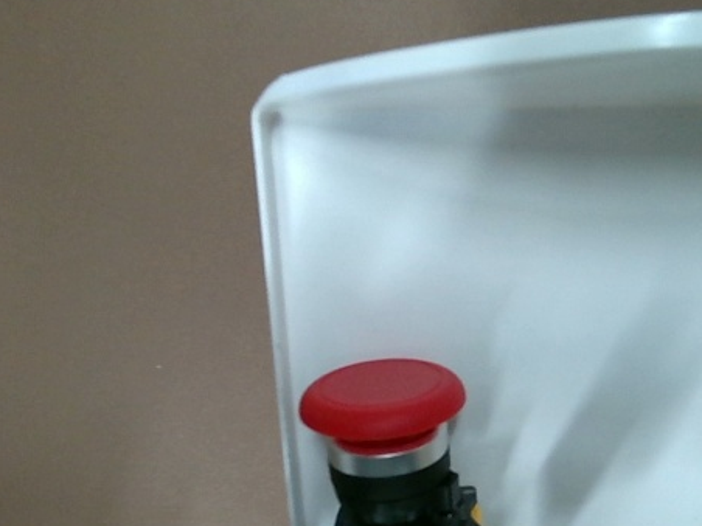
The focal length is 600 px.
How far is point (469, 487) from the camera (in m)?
0.184
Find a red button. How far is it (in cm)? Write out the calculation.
Location: (381, 407)
Edge pixels: (303, 421), (463, 391)
Size in the image = √((463 − 303)² + (421 − 391)²) = 163 px
True size ≈ 4.3 cm
Depth = focal length × true size ÷ size in the image = 600 × 4.3 ÷ 163 = 15.8 cm
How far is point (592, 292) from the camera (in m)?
0.180
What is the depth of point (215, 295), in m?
0.307
